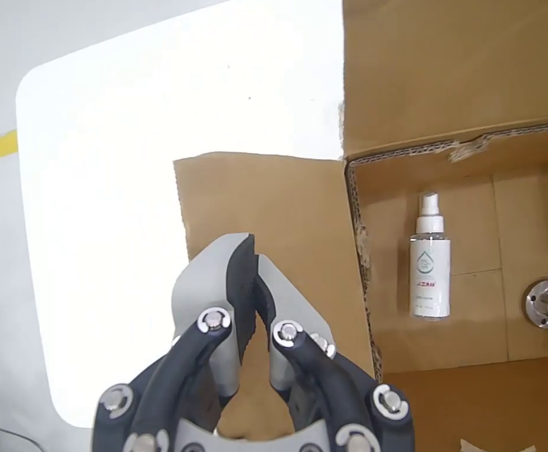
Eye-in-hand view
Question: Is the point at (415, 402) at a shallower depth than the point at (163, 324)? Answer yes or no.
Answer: Yes.

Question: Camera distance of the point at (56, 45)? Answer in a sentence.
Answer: The depth is 1146 mm.

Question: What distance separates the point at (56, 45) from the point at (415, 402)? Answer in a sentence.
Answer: That's roughly 1672 mm.

